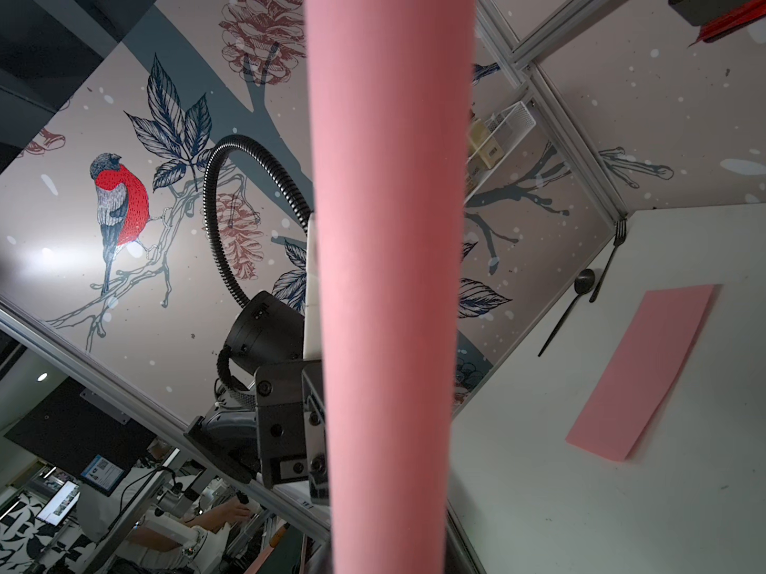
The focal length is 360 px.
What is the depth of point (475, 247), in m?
0.829
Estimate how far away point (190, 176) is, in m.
0.680
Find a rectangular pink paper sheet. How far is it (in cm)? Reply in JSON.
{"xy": [655, 345], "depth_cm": 55.2}
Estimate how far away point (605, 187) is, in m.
0.830
